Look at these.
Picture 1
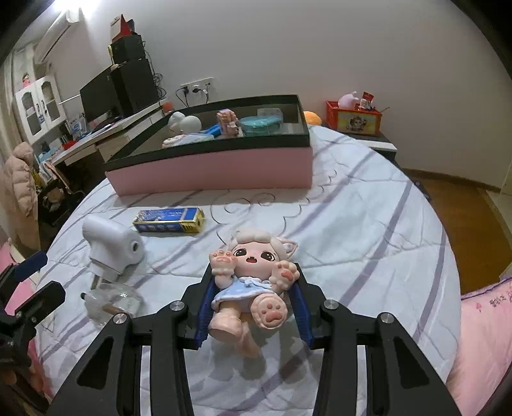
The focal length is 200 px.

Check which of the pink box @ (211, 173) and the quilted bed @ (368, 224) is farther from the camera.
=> The pink box.
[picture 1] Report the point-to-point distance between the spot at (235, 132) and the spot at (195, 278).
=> 9.0 inches.
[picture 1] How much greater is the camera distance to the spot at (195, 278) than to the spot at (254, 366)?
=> 2.0 inches.
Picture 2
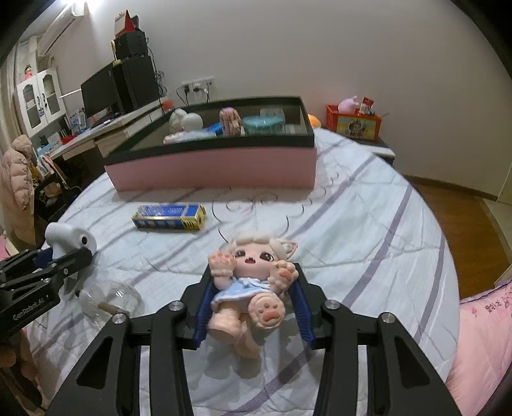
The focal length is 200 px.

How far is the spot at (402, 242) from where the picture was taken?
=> 5.3 inches.
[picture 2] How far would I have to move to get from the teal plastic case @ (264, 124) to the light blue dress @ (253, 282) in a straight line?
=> 9.3 inches.
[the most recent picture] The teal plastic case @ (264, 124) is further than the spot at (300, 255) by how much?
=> 4.7 inches.
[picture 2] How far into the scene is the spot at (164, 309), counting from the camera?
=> 2.8 inches.
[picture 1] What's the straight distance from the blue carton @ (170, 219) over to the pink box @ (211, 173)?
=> 2.7 inches.
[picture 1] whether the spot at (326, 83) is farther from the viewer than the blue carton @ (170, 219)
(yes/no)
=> Yes.
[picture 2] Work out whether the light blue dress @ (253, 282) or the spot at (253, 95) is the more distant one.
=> The spot at (253, 95).
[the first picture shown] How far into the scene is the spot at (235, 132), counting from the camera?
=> 11.2 inches.
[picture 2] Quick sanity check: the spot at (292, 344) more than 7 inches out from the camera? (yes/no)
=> No.
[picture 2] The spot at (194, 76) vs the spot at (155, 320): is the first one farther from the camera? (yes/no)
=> Yes.
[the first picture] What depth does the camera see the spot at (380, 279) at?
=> 4.5 inches.
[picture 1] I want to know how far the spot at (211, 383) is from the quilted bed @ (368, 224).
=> 6.7 inches.
